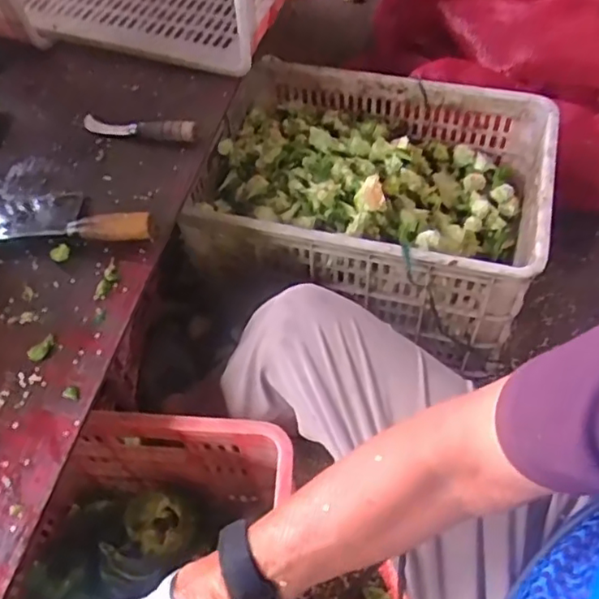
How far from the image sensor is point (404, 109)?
3.293ft

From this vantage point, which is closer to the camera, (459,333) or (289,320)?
(289,320)

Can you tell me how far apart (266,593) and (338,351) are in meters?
0.238

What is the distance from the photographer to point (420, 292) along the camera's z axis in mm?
863

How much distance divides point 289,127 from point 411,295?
354 millimetres

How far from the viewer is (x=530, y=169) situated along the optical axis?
1.004 metres

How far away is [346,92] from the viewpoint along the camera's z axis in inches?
39.82

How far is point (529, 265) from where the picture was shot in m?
0.773

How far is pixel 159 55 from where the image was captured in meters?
0.914

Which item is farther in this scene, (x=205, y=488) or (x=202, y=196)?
(x=202, y=196)

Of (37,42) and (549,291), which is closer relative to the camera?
(37,42)

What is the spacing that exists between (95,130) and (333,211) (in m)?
0.355

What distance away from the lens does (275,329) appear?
0.607m

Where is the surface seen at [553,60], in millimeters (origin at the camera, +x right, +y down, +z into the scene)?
(495, -465, 1174)

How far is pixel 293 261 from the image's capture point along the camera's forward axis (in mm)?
875

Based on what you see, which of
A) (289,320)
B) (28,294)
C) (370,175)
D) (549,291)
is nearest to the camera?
(289,320)

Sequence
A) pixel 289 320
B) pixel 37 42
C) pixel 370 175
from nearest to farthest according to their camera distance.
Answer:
pixel 289 320
pixel 370 175
pixel 37 42

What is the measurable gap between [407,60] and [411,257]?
769 mm

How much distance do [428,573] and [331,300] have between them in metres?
0.267

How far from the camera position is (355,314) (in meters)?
0.604

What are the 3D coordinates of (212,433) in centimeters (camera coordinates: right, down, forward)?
(-9.7, 14.9, 66.9)

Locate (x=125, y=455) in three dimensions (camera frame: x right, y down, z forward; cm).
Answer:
(-21.4, 19.2, 74.3)

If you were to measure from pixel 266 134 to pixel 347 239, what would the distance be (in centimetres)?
29.3
